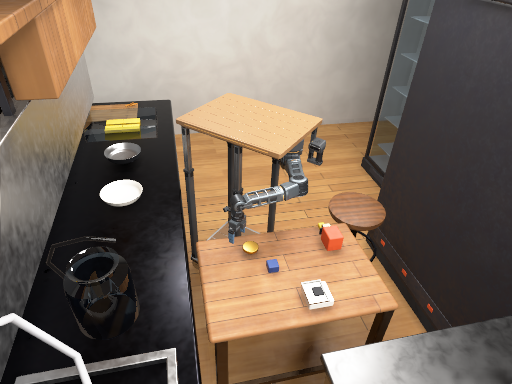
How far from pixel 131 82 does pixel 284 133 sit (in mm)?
3055

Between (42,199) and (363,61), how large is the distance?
4464 mm

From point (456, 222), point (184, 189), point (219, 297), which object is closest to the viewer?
point (219, 297)

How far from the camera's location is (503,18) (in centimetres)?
182.7

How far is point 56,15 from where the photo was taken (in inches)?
76.21

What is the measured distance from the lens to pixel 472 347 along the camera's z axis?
64.04 inches

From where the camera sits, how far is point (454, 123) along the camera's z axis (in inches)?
87.20

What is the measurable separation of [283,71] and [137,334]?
406.6cm

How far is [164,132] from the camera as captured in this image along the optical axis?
10.317ft

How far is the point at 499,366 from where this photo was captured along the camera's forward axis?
1.559 metres

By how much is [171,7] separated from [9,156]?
3198 millimetres

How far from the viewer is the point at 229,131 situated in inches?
86.25

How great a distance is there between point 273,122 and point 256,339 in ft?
4.946

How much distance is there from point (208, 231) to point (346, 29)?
10.569 feet

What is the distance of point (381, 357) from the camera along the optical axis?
5.156 feet

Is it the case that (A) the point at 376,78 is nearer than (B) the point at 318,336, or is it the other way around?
(B) the point at 318,336

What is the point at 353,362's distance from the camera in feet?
5.080

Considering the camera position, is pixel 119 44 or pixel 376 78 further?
pixel 376 78

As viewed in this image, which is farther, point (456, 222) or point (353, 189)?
point (353, 189)

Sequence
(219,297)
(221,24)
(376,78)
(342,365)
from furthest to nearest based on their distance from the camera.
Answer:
(376,78) > (221,24) > (219,297) > (342,365)

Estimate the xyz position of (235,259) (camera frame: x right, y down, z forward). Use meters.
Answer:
(-0.114, 0.376, 2.043)

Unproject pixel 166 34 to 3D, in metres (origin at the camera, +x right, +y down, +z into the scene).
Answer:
(-1.050, -1.848, 4.299)

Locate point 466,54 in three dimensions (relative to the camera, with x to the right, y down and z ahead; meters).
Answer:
(1.192, -0.778, 2.074)
